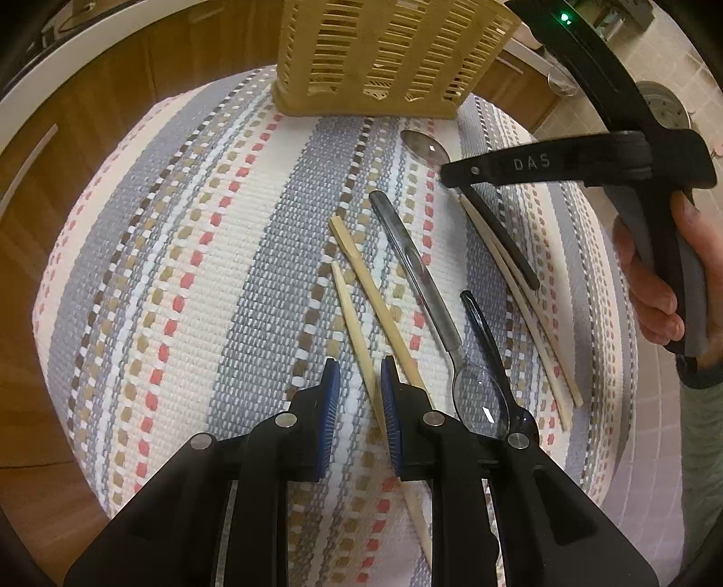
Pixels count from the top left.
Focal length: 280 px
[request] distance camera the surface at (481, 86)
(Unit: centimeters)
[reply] 64.3 cm
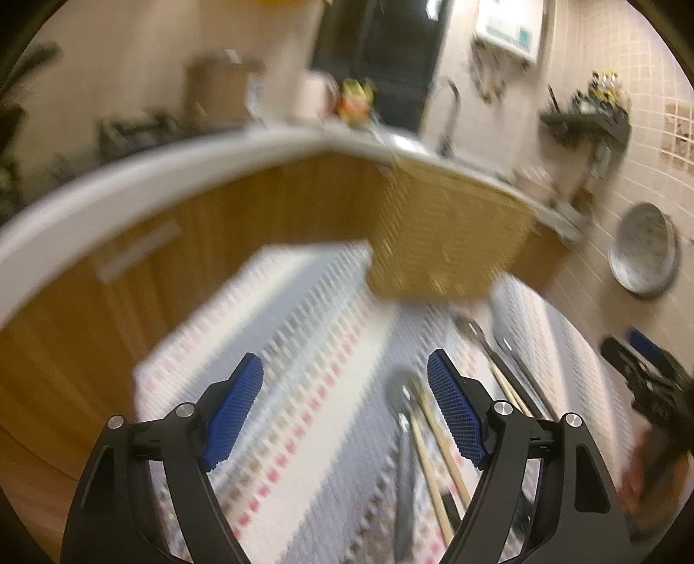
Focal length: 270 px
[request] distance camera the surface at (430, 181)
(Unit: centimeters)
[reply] 21.2 cm
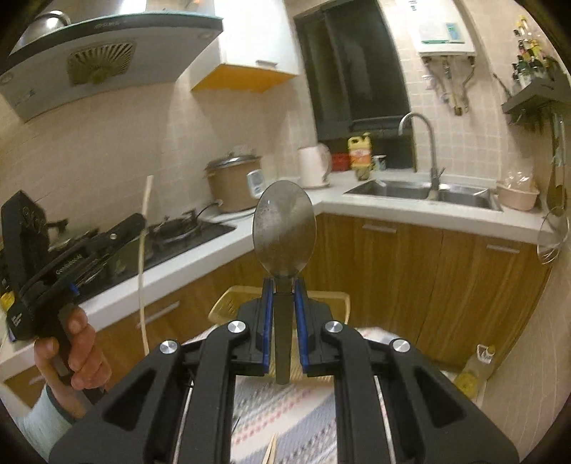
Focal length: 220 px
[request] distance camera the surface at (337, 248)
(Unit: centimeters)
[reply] 98.4 cm
